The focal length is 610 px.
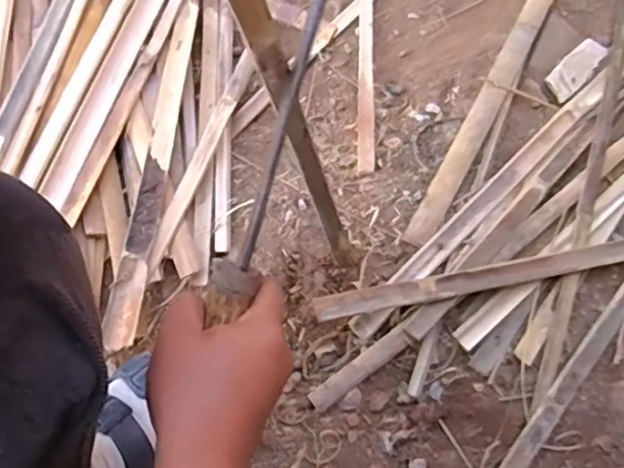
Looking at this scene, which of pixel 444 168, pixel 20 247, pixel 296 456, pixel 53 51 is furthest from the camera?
pixel 444 168

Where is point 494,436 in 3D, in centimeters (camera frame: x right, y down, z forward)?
(19.8, 22.1, 67.7)

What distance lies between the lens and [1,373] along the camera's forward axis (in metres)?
0.24

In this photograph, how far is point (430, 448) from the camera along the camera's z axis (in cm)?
66.9

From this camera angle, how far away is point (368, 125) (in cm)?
77.5

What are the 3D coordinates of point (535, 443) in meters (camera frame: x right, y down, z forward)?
(0.233, 0.219, 0.651)

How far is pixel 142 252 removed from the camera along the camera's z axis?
2.070 ft

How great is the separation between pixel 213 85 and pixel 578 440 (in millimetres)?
596

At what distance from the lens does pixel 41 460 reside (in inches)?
11.39

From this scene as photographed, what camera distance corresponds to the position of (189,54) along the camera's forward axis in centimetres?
75.4

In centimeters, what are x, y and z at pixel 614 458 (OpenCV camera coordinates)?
(33.1, 24.6, 68.8)

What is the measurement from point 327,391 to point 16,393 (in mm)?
427

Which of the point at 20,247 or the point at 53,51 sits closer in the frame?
the point at 20,247

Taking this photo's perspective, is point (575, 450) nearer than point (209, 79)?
Yes

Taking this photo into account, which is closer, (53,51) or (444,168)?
(53,51)

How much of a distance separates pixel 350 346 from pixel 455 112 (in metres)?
0.34

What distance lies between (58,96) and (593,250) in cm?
64.2

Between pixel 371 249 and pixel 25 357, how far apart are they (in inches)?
20.08

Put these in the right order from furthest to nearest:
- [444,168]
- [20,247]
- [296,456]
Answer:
[444,168], [296,456], [20,247]

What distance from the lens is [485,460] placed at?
666mm

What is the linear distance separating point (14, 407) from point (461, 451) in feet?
1.75

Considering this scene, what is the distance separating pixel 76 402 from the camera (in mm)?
283

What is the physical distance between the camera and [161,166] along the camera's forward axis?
68.4 cm
